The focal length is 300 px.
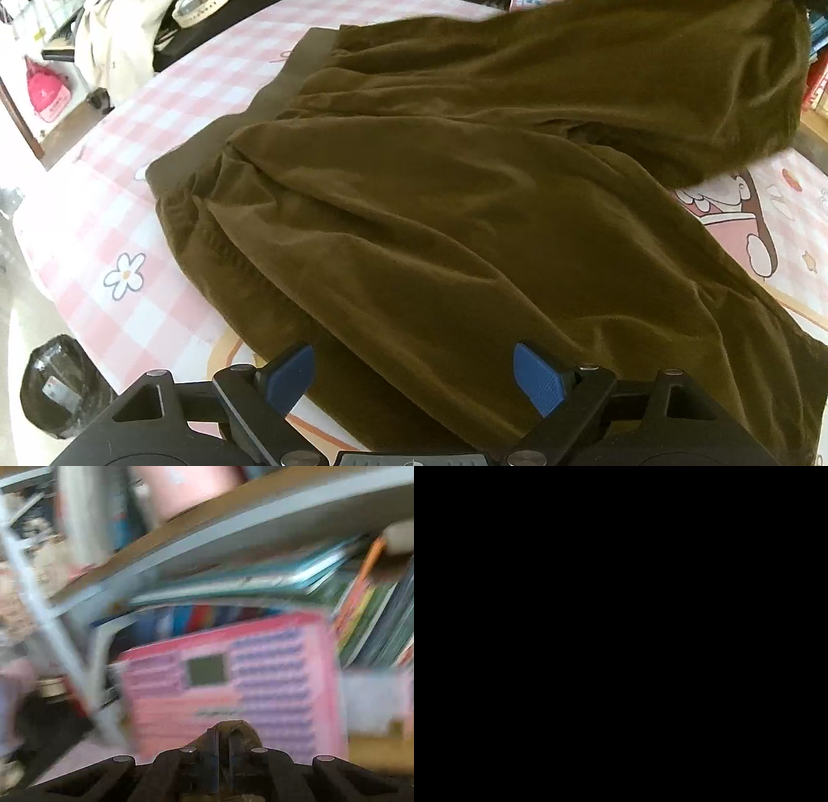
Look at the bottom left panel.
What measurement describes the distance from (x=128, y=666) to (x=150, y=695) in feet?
0.203

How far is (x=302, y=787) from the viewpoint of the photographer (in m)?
0.066

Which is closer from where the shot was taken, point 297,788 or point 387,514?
point 297,788

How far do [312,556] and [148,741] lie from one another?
1.184ft

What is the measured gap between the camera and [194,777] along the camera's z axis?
3.51 inches

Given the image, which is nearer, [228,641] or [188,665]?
[228,641]

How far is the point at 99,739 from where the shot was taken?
57.1cm

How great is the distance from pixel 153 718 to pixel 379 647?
1.070ft

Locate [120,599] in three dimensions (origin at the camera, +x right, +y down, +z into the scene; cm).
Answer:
(-14.0, -5.8, 47.5)

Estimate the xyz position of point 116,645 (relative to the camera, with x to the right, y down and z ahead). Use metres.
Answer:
(-0.150, 0.018, 0.485)

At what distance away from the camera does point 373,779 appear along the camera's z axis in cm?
6.6

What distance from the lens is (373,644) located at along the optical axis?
0.869 ft

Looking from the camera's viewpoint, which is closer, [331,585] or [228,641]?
[331,585]

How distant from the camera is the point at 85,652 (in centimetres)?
54.5

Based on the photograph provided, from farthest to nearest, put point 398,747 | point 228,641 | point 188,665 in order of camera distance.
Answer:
point 188,665 > point 228,641 > point 398,747

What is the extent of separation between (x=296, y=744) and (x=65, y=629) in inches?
17.52

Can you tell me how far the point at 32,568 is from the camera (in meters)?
0.480

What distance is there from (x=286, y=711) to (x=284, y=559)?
0.512 feet

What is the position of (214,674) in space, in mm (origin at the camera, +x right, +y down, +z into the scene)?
(9, 48, 359)

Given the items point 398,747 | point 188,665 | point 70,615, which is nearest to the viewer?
point 398,747

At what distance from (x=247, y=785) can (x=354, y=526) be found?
0.862 ft

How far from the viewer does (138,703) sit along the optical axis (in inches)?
17.86

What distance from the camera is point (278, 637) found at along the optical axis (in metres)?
0.305
